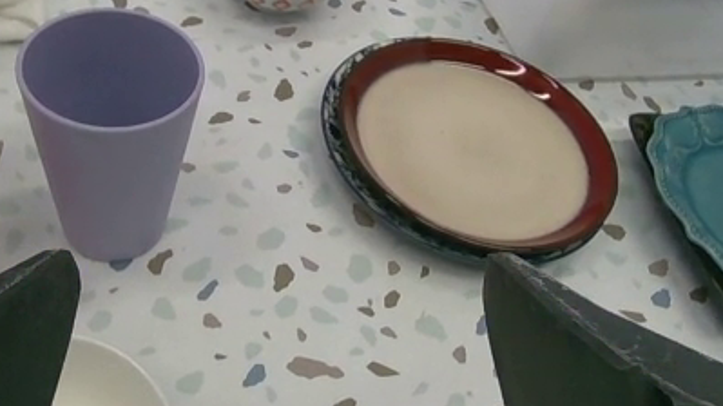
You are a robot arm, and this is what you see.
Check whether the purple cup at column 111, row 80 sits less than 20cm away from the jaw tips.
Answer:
No
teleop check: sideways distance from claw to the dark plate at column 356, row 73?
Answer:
Right 3.8cm
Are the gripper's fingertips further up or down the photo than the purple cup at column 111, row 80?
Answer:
Down
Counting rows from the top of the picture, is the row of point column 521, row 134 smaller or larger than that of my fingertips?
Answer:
Smaller
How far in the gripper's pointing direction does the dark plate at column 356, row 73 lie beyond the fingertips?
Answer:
Approx. 30.7cm
